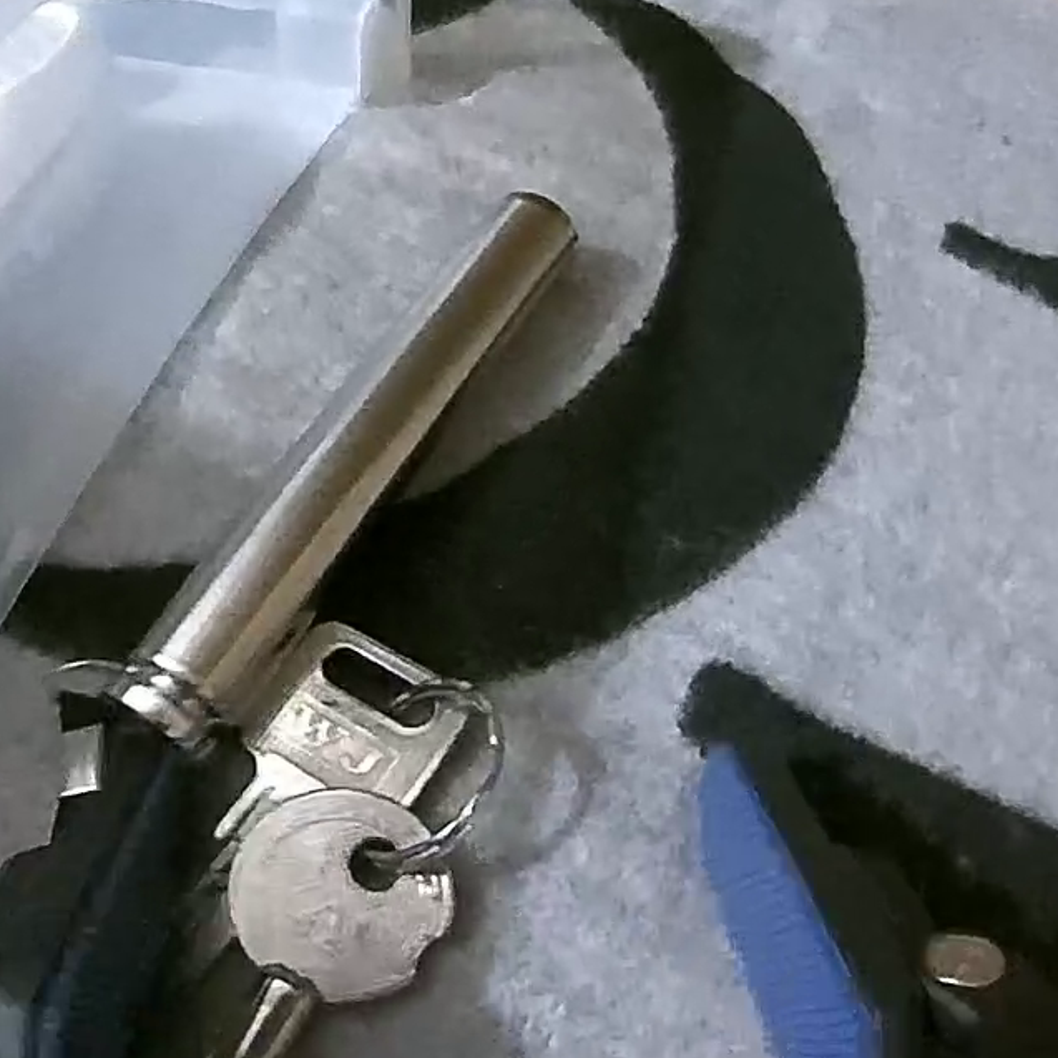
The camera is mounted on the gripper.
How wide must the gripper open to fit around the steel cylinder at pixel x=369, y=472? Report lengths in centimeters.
About 1.4 centimeters across.
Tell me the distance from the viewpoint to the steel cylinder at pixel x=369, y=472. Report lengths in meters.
I'd say 0.135 meters.
